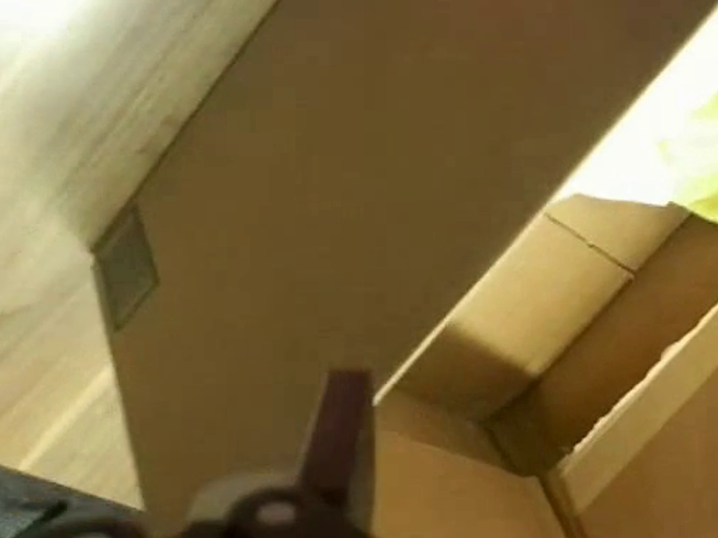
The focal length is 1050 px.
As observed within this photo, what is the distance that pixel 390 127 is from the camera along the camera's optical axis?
44.4cm

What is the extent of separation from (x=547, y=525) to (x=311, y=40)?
14.53 inches

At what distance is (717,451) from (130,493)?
414mm

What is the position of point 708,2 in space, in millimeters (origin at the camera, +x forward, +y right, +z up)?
(330, 113, 87)

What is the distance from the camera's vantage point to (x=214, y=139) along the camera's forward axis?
1.860 ft

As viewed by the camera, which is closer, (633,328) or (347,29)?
(347,29)

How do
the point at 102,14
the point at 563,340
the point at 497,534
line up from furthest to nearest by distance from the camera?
the point at 563,340, the point at 497,534, the point at 102,14

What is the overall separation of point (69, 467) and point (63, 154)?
24.8 cm

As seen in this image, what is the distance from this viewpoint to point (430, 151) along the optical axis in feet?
1.363

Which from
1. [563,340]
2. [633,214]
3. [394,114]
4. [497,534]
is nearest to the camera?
[394,114]

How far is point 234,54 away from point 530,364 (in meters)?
0.357

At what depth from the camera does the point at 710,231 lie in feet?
2.417

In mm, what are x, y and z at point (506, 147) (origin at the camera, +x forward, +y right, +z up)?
(380, 54, 45)

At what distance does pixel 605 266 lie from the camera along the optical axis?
2.531 feet

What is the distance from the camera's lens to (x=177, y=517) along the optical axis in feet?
1.510

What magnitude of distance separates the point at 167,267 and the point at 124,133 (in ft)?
0.298

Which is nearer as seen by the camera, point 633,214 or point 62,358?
point 62,358

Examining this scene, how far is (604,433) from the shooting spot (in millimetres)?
713

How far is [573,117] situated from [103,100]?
0.308 metres

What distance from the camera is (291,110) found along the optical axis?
1.690 feet

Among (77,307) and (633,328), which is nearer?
(77,307)

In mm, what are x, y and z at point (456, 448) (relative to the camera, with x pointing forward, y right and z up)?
(751, 71, -130)

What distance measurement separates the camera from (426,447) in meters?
0.712
